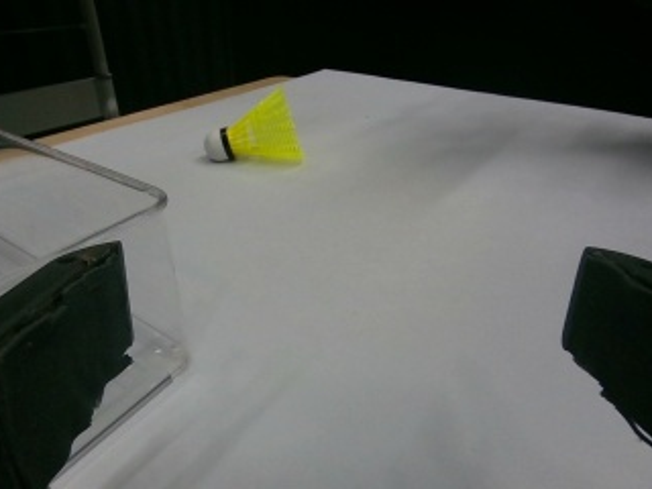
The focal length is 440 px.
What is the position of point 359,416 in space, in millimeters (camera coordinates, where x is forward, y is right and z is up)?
(172, 13, -67)

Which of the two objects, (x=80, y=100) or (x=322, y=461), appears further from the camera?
(x=80, y=100)

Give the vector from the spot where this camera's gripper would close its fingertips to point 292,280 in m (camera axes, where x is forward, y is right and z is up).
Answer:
(0.130, -0.023, -0.012)

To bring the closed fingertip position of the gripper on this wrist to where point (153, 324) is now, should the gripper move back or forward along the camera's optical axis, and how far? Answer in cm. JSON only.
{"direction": "forward", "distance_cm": 5.1}

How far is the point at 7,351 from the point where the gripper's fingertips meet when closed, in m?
0.075

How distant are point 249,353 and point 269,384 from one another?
0.065ft

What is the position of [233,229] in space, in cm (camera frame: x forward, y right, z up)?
(28.8, -6.1, 1.0)

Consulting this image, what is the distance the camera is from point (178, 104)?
591 millimetres

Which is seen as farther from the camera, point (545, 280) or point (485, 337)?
point (545, 280)

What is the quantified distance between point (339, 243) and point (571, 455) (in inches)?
6.31

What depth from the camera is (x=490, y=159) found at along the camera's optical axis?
409 mm

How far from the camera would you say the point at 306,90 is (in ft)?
1.962

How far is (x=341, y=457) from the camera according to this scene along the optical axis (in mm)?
157

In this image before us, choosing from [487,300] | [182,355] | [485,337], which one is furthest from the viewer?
[487,300]

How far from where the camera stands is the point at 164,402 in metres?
0.172

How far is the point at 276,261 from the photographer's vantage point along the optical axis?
25.8 centimetres

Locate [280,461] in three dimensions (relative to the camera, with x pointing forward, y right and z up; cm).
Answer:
(15.4, -1.6, -7.6)

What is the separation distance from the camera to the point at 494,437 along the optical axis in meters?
0.168

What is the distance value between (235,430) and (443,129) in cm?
39.9

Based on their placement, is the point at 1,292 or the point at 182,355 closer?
the point at 1,292

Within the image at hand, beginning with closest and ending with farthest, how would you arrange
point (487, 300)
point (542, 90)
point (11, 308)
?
point (11, 308), point (487, 300), point (542, 90)

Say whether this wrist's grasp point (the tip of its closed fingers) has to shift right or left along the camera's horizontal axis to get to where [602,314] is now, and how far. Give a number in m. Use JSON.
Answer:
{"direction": "right", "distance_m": 0.046}

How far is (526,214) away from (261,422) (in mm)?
243

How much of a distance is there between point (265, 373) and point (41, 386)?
13.1cm

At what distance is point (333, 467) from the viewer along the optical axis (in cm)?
15.4

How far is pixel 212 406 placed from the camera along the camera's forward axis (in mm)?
172

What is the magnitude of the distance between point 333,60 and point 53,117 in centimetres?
83.2
